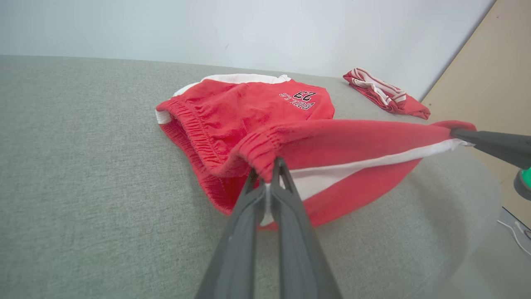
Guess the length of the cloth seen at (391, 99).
About 25.2 centimetres
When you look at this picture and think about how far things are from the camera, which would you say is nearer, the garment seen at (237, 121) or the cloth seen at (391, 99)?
The garment
